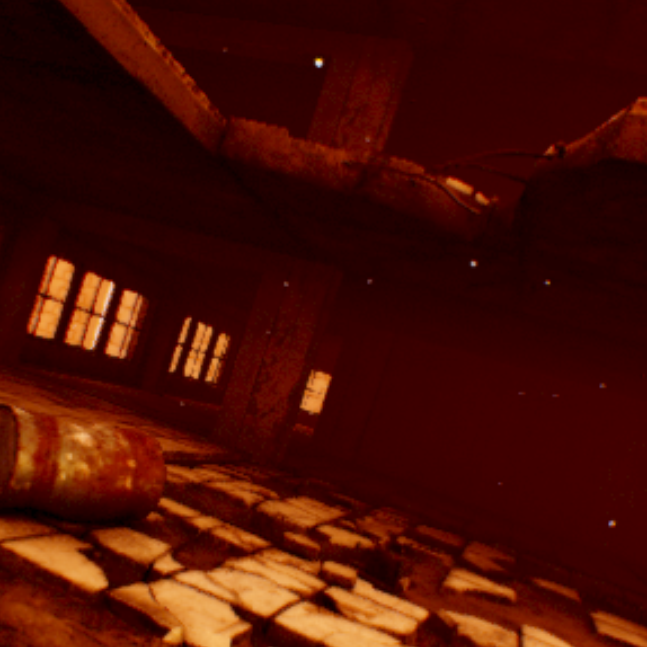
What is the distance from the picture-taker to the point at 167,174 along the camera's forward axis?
7.41 metres

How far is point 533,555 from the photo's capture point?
8.52 metres

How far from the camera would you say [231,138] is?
6.30 metres

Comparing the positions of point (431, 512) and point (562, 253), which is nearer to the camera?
point (562, 253)

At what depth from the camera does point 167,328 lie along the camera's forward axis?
51.1 ft

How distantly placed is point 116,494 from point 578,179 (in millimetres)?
3334

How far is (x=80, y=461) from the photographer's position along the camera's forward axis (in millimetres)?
3482

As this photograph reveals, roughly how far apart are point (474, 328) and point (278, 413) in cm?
333

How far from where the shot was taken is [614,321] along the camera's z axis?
7945 mm

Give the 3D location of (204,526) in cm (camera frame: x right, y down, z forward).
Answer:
(-80, 136, 461)

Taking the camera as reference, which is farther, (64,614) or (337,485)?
(337,485)

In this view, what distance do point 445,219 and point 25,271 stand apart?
7143 millimetres

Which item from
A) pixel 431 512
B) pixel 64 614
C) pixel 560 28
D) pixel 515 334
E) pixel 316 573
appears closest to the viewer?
pixel 64 614

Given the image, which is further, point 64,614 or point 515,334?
point 515,334

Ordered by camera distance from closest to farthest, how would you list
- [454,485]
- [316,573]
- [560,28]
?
[316,573] < [560,28] < [454,485]

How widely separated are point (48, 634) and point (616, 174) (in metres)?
3.89

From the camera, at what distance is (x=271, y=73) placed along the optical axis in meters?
12.0

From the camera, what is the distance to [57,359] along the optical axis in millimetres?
12647

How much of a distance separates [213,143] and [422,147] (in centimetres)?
744

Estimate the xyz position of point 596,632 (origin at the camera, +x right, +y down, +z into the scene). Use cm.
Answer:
(200, 231, 533)

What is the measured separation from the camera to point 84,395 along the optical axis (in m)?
9.89

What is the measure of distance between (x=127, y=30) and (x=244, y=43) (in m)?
5.95

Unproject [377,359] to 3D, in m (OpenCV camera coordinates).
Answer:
(1.00, 0.79, 14.31)
